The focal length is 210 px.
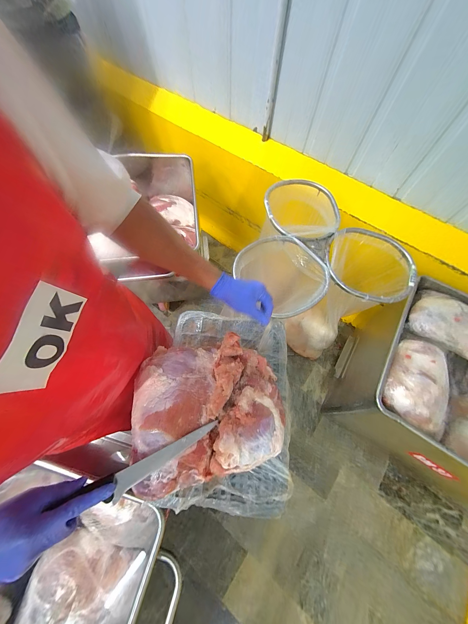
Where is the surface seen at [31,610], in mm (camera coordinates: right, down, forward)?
(-543, 802, 552)

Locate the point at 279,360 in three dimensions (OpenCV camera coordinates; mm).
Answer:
(138, 146, 625)

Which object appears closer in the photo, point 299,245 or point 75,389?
point 75,389

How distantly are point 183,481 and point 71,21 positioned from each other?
1.882 meters

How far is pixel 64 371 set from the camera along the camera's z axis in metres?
0.220

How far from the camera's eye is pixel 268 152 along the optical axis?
109.3 cm

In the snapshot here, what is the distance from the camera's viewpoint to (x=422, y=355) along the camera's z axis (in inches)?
26.87

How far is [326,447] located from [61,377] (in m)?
1.352

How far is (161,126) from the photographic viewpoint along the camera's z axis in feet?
4.636

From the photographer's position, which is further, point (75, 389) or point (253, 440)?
point (253, 440)

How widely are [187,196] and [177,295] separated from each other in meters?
0.666

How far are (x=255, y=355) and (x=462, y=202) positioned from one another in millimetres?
1050

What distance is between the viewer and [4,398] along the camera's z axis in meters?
0.172

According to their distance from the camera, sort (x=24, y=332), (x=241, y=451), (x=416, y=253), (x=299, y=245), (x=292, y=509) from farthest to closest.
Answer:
(x=292, y=509) → (x=416, y=253) → (x=299, y=245) → (x=241, y=451) → (x=24, y=332)

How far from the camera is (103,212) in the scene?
282 mm

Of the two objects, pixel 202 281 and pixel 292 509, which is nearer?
pixel 202 281

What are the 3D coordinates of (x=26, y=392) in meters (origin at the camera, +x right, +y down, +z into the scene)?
(-0.191, 0.074, 0.189)

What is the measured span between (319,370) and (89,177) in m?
1.409

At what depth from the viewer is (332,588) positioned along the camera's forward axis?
91.6cm

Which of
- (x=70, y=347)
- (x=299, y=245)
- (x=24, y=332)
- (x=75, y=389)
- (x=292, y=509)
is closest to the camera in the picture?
(x=24, y=332)

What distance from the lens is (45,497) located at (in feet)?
1.019

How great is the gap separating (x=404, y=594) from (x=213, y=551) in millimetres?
868

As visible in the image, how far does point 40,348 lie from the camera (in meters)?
0.189
